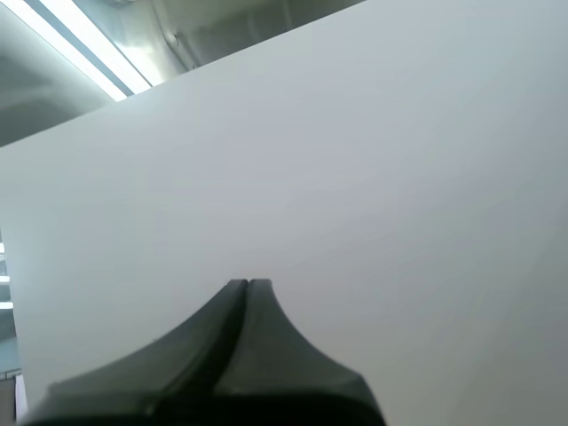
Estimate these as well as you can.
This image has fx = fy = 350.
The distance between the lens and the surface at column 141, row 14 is 2408 millimeters.
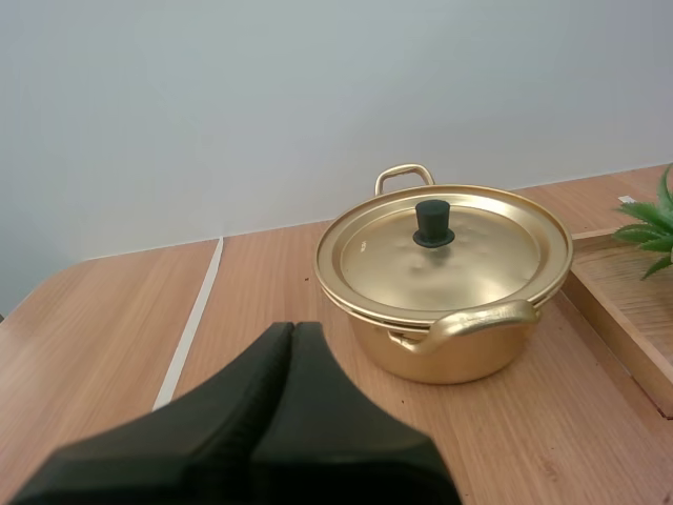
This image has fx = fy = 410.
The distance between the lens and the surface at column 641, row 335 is 250 millimeters.
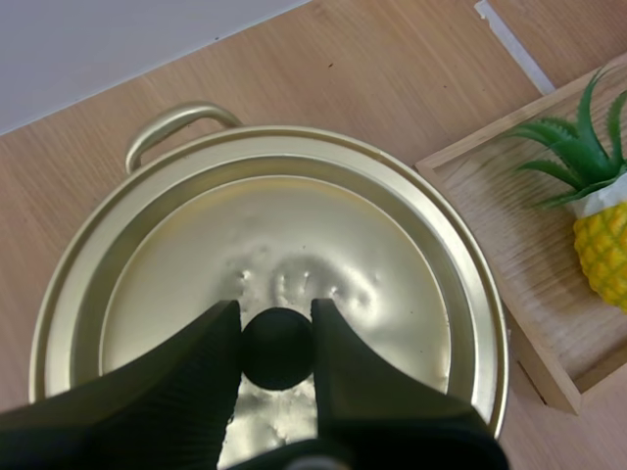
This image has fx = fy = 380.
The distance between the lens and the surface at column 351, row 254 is 159 millimeters.
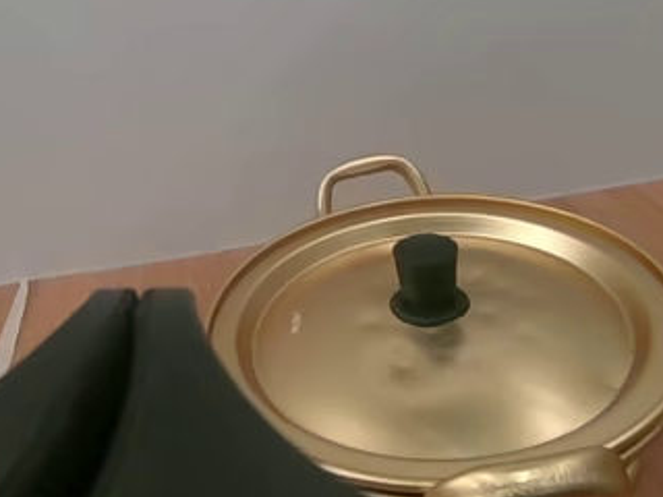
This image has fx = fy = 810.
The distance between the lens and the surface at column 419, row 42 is 464 millimeters.
